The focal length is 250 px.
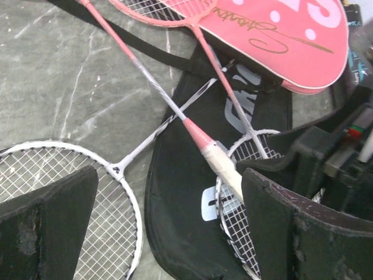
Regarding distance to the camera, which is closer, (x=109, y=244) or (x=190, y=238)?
(x=109, y=244)

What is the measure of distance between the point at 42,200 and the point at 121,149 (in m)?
0.22

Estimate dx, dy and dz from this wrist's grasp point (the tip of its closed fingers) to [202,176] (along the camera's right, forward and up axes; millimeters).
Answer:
(32, 192, -31)

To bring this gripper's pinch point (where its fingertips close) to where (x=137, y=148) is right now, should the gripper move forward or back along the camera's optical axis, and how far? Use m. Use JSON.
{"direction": "forward", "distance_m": 0.161}

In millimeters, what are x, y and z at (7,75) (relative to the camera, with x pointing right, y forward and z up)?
(-201, 273, 72)

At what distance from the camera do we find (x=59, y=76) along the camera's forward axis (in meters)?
0.30

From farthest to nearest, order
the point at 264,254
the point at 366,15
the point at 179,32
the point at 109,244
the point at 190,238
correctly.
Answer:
the point at 366,15 → the point at 179,32 → the point at 190,238 → the point at 109,244 → the point at 264,254

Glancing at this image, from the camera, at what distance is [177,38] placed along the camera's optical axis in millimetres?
379

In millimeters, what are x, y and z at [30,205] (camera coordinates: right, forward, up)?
(-54, 85, -23)

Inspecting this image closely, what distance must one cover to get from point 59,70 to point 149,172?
165 millimetres

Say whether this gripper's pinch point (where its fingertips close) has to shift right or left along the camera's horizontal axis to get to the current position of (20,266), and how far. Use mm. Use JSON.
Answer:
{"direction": "left", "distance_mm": 41}

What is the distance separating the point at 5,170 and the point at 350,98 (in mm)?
322

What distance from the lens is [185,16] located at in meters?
0.35

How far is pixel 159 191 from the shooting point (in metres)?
0.30

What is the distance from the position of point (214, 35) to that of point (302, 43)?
15.7 centimetres

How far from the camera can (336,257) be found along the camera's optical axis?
6.1 centimetres

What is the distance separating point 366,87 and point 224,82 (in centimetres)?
20.4

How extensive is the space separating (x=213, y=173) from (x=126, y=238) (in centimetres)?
14.0

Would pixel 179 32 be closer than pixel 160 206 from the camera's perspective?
No

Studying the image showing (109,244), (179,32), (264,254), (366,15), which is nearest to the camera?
(264,254)

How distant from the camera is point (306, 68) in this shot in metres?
0.40

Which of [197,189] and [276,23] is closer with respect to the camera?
[197,189]

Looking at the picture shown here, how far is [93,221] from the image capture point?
0.921 feet

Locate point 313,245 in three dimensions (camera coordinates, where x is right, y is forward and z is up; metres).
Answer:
(0.036, 0.071, -0.030)

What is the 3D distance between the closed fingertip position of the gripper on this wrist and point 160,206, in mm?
164

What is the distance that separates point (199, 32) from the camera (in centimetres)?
35.4

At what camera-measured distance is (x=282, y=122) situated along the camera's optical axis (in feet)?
1.39
